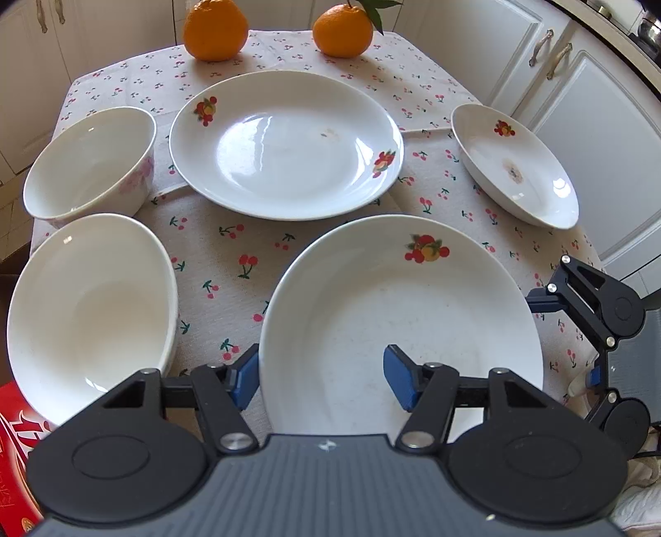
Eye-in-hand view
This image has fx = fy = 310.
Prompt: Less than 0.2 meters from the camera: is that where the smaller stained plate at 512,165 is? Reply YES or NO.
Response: NO

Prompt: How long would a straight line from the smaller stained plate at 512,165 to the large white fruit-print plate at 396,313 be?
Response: 0.266 meters

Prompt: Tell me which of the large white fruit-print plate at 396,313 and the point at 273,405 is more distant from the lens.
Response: The large white fruit-print plate at 396,313

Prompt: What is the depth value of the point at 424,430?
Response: 0.063 meters

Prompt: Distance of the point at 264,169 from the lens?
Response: 0.228 meters

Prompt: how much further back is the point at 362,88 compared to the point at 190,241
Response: 0.117 meters

